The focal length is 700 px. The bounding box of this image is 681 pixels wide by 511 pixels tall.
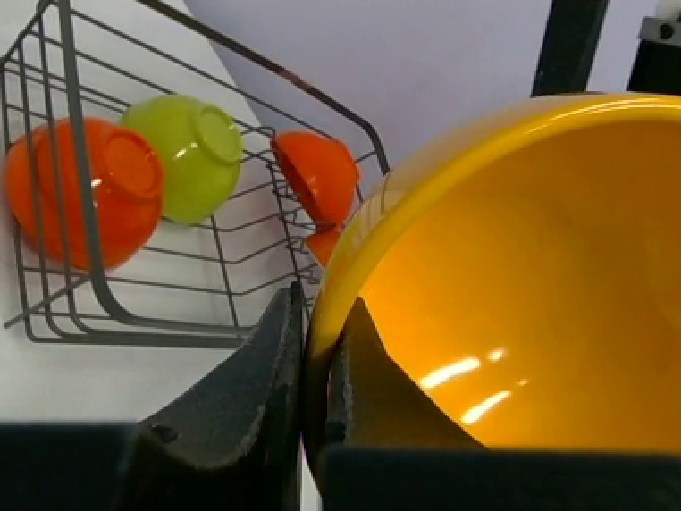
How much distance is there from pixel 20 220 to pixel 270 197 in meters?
0.323

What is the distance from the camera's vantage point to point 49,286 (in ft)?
1.542

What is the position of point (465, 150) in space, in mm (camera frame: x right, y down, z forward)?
(21, -17, 114)

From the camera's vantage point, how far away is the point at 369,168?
78.4 centimetres

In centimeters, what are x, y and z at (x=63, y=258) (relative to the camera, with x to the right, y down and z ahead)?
(-16.2, 0.1, 41.1)

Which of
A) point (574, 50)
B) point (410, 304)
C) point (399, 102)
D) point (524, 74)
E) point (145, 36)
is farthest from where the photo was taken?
point (399, 102)

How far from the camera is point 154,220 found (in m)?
0.484

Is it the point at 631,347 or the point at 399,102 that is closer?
the point at 631,347

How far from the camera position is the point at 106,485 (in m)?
0.034

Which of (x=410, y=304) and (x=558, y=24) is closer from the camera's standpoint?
(x=410, y=304)

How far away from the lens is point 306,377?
0.318ft

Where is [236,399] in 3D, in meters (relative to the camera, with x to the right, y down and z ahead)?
(-0.013, 0.018, 0.089)

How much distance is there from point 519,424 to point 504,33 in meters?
0.615

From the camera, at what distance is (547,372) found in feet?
0.600

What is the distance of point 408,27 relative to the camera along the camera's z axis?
744 mm

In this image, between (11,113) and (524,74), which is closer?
(11,113)

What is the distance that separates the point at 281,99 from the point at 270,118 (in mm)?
26

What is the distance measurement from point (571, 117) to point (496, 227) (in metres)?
0.061

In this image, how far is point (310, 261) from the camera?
2.405ft

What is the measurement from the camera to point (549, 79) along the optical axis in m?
0.265

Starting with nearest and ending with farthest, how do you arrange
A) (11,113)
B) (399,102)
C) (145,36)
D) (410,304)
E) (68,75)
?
(410,304) < (68,75) < (11,113) < (145,36) < (399,102)

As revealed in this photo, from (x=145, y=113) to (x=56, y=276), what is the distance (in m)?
0.147

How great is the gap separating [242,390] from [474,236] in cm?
9.5
